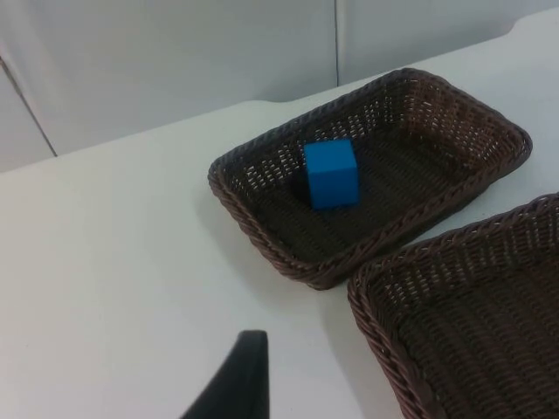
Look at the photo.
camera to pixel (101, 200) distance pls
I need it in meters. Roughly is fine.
0.63 meters
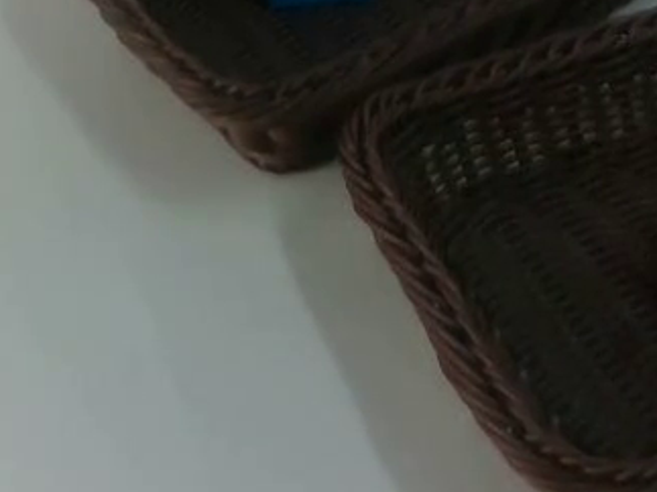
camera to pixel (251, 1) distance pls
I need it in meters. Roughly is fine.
0.59 meters
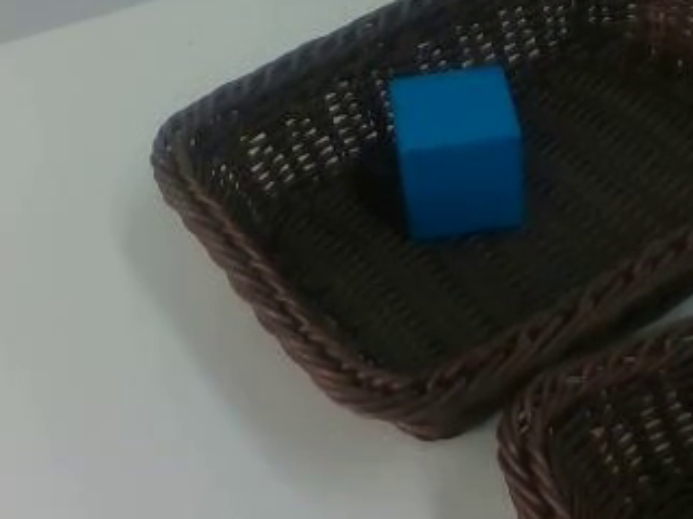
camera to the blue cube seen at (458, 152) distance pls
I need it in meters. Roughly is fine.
0.53 meters
